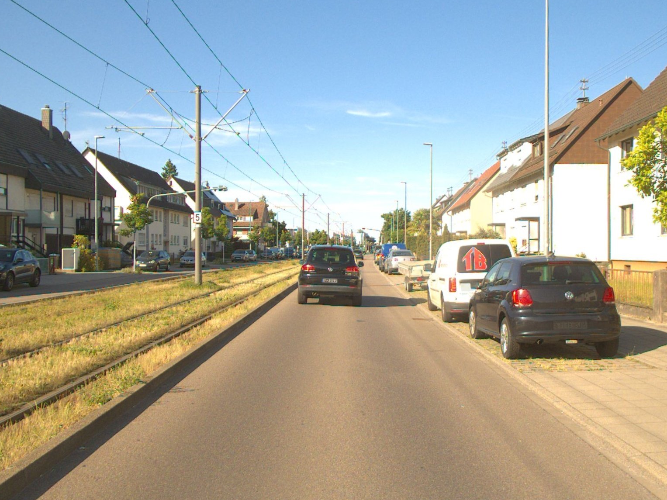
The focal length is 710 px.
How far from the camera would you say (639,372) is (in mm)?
8749

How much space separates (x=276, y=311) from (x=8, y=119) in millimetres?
48000

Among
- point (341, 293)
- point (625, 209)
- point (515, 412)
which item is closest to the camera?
point (515, 412)

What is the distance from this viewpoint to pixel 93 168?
74776 millimetres

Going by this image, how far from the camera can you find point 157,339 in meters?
11.8

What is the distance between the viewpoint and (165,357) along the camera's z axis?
31.4 feet

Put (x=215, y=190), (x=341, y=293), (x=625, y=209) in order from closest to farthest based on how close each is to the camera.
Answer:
(x=341, y=293)
(x=625, y=209)
(x=215, y=190)

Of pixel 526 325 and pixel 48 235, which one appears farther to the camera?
pixel 48 235

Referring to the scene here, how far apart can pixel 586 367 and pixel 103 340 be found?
294 inches

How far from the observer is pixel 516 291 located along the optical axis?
33.0ft

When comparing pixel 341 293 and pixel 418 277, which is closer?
pixel 341 293

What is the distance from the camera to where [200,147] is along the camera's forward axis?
26.4 meters

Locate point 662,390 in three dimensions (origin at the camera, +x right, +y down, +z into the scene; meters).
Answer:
(3.62, 1.47, 7.67)

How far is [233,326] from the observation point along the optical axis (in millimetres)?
13287

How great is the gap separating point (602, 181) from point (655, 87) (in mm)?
10535

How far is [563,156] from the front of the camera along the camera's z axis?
1600 inches

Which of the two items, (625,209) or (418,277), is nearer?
(418,277)

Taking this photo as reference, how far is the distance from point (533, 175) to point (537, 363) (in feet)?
122

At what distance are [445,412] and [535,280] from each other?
3.72m

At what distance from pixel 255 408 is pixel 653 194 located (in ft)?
31.0

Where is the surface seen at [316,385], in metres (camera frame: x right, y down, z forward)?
(-0.20, 1.53, 8.35)

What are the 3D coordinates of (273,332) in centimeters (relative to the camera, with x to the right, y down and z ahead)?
(-113, 149, 1334)

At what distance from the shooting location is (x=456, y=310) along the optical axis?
15104 mm
